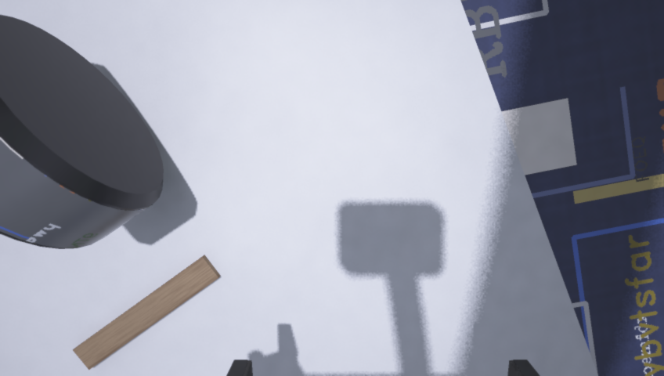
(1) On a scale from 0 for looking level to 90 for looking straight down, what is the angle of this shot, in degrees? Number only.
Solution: 84
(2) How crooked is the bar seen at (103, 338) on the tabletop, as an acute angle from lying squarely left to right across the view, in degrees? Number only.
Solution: 36
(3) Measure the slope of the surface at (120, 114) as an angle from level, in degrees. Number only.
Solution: 90
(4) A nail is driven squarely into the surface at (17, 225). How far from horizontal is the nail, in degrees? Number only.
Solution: 46
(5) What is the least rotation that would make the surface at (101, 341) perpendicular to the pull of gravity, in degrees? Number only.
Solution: 0
